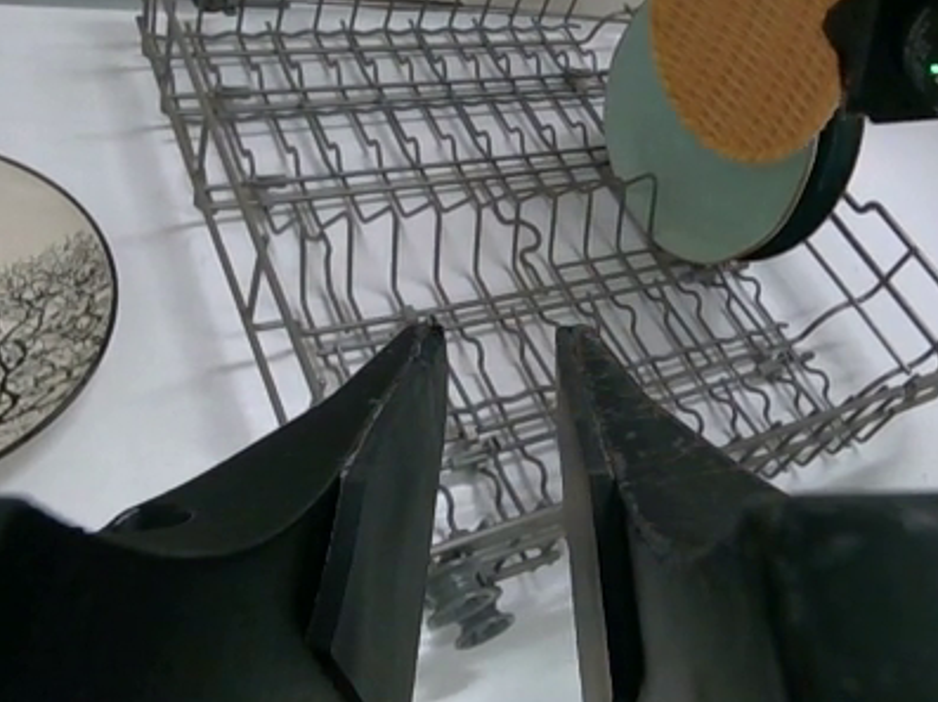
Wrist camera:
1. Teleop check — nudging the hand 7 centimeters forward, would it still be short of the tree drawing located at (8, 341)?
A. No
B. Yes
B
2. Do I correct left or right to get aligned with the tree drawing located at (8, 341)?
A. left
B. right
A
